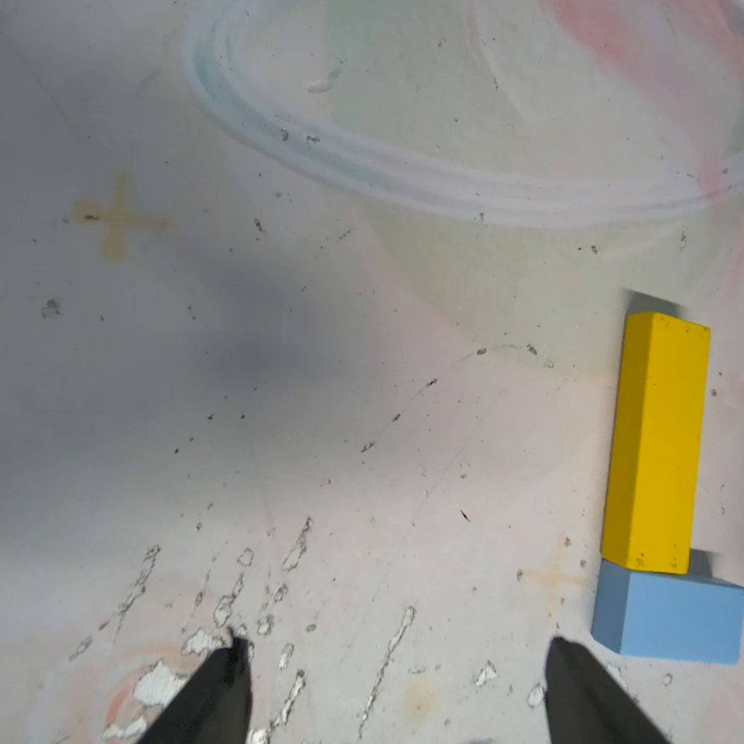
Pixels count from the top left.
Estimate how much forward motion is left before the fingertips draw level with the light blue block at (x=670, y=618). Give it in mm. 64mm
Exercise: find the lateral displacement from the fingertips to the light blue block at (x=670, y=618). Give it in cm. right 10.0cm
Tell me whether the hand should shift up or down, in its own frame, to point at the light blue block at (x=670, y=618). down
